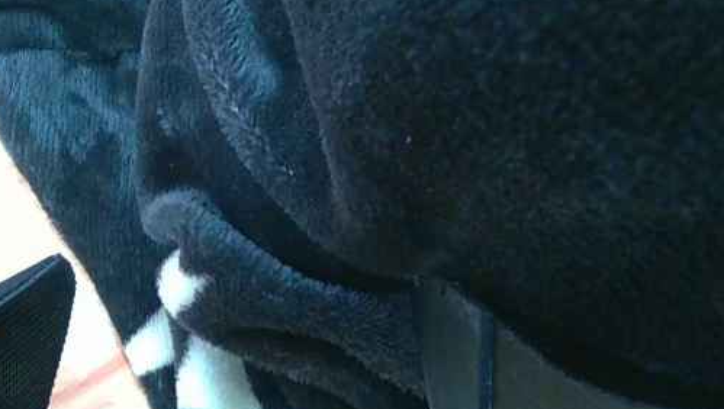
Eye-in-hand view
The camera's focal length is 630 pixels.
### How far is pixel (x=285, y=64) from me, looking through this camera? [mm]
126 millimetres from the camera.

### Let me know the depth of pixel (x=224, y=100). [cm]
About 13.4 centimetres.

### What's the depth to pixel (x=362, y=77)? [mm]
Somewhere near 92 millimetres.

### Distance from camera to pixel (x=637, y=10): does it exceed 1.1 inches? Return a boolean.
true

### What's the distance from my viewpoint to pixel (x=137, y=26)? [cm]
It's roughly 22.7 centimetres from the lens.

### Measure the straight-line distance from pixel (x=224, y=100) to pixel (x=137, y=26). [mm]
Best guess: 117 millimetres.

